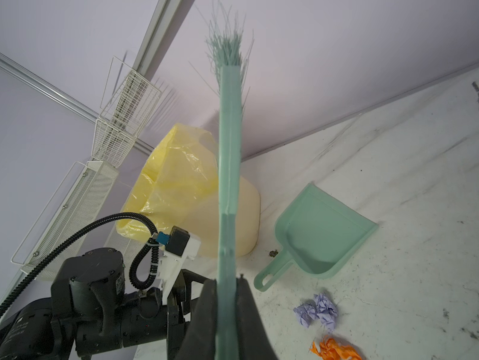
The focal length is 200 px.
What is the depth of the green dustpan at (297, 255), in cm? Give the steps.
Real size ≈ 18.9 cm
Edge pixels: (272, 284), (343, 204)
Size in pixels = √((343 − 272)² + (284 − 204)²) = 107 px
Depth = focal length × real size ÷ size in pixels = 200 × 18.9 ÷ 107 = 35.3 cm
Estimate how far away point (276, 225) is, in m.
0.41
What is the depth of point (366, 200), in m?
0.33
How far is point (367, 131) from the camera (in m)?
0.38
